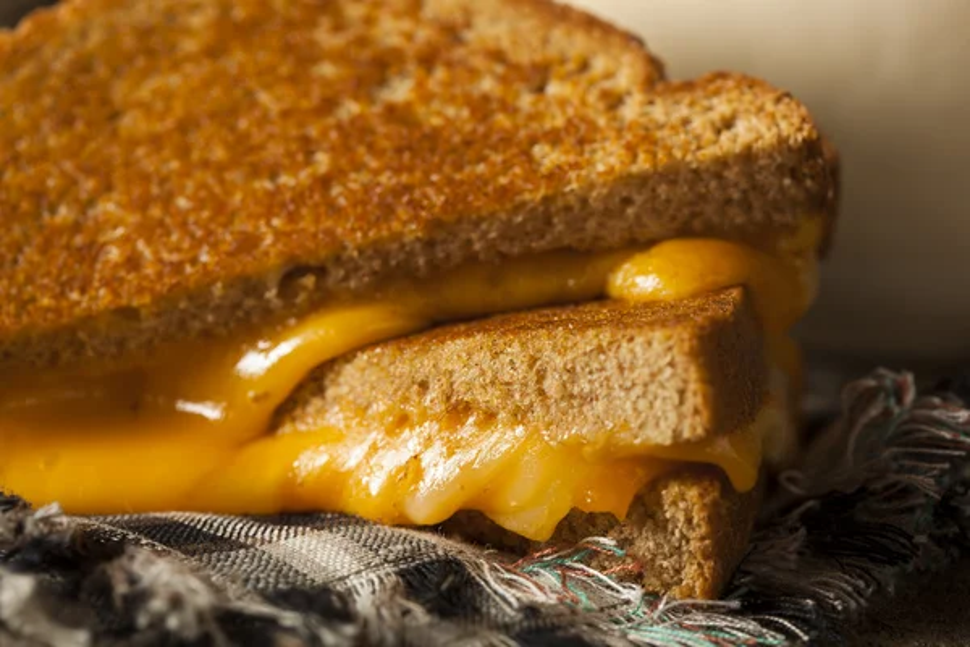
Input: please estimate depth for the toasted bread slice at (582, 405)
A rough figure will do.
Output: Approximately 191 millimetres.
